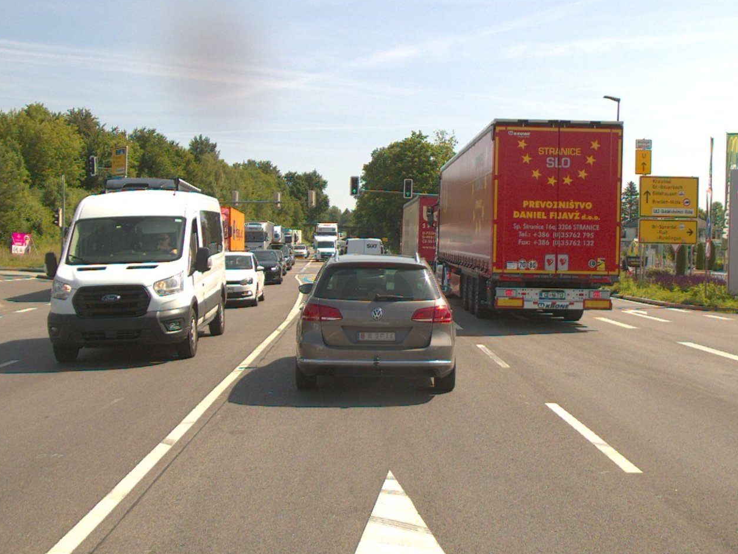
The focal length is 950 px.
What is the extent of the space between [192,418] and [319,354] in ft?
4.60

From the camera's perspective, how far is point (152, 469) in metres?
6.74

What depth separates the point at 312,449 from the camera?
7.34 metres

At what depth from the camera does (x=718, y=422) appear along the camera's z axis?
335 inches

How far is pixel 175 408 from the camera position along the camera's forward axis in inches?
364

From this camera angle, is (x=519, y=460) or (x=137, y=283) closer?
(x=519, y=460)

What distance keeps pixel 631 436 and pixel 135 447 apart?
3995 mm

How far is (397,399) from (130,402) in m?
2.73

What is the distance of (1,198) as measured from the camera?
70.1m

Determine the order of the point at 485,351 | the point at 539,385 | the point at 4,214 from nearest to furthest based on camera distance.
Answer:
the point at 539,385 < the point at 485,351 < the point at 4,214

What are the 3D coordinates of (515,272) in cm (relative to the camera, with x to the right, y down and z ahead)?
(285, -9, 1842)

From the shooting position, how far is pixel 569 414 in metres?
8.96

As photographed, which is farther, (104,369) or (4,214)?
(4,214)

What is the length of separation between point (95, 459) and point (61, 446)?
58 centimetres

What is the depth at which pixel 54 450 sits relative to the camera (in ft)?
24.4

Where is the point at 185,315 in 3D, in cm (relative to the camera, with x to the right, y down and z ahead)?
(-268, 54, 1396)

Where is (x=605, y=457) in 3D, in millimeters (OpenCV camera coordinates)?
(1778, 1293, 7137)

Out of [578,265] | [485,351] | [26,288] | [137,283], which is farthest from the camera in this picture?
[26,288]

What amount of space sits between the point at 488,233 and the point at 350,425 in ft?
37.1

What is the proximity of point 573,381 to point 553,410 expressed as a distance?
2105mm

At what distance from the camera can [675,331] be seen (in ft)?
61.2

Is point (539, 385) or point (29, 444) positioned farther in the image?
point (539, 385)

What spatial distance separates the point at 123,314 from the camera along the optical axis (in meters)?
13.6
